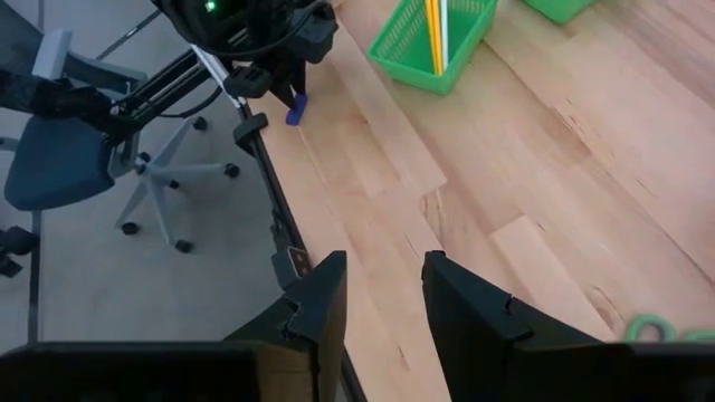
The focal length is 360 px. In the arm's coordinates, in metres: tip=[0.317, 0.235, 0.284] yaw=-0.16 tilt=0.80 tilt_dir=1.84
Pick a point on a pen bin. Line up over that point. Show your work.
Pen bin: at (400, 50)
Spot straight below the gripper: (479, 315)
Gap right in the image ≈ -0.065 m
Gap up in the image ≈ 0.346 m
Image right, in the arm's axes = (cos(yaw), sin(yaw)) = (cos(-0.16), sin(-0.16)) = (0.987, -0.159)
Image up, in the arm's axes = (-sin(yaw), cos(yaw)) = (0.159, 0.987)
Move = gap right × image right + gap up × image up = -0.065 × (0.987, -0.159) + 0.346 × (0.159, 0.987) = (-0.009, 0.352) m
New position = tip + move = (0.317, 0.235) + (-0.009, 0.352) = (0.308, 0.587) m
Length of the move = √((-0.009)² + 0.352²) = 0.352 m
Lined up before moving (within 0.02 m)? 0.352 ≥ 0.02, so no
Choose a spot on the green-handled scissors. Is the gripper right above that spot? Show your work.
Green-handled scissors: at (649, 319)
Spot straight below the gripper: (479, 315)
Gap right in the image ≈ 0.143 m
Gap up in the image ≈ -0.006 m
Image right, in the arm's axes = (cos(yaw), sin(yaw)) = (cos(-0.16), sin(-0.16)) = (0.987, -0.159)
Image up, in the arm's axes = (-sin(yaw), cos(yaw)) = (0.159, 0.987)
Move = gap right × image right + gap up × image up = 0.143 × (0.987, -0.159) + (-0.006) × (0.159, 0.987) = (0.140, -0.029) m
New position = tip + move = (0.317, 0.235) + (0.140, -0.029) = (0.457, 0.206) m
Length of the move = √(0.140² + (-0.029)²) = 0.143 m
Lined up (within 0.02 m)? 0.143 ≥ 0.02, so no
